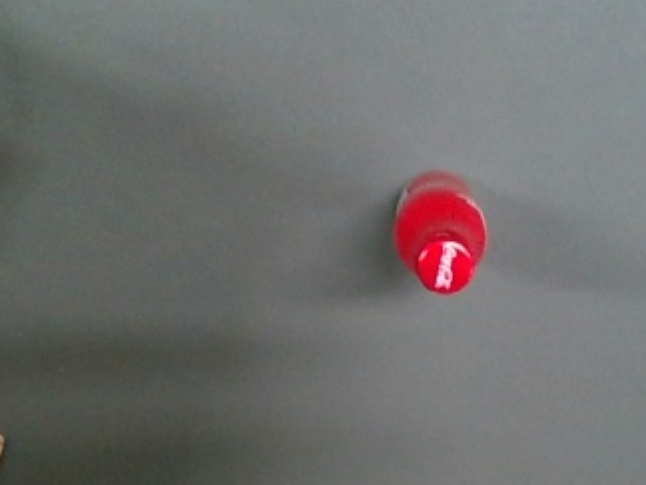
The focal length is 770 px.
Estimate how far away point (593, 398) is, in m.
0.584
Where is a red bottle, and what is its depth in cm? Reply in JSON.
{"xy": [441, 234], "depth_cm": 36.8}
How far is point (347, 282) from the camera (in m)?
0.556
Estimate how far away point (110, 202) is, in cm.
53.8
